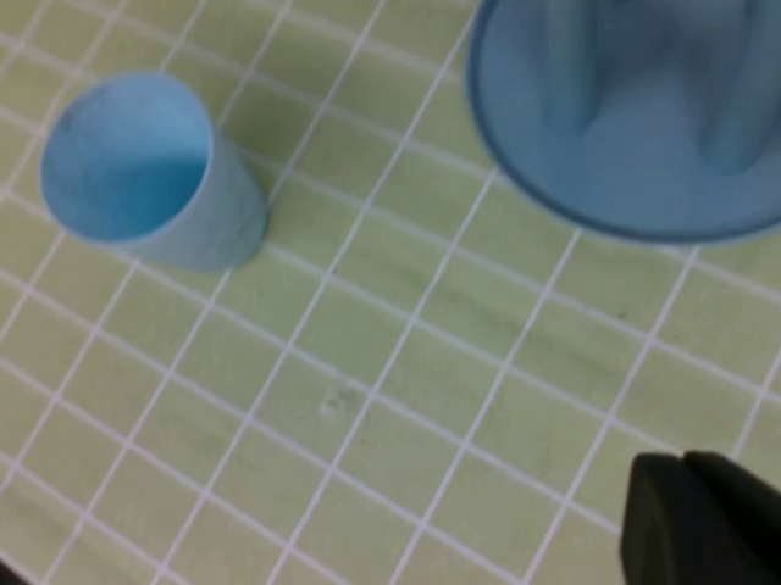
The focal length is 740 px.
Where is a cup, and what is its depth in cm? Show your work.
Position in the image: (142, 179)
Opposite edges: (48, 137), (261, 195)
Span in the image = sqrt((261 - 48)^2 + (195 - 137)^2) = 221 px
Real span ≈ 9.6 cm
Depth = focal length * real span / span in the image = 740 * 9.6 / 221 = 32.1 cm
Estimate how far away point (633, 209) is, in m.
0.342
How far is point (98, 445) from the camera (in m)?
0.372
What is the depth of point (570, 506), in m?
0.321
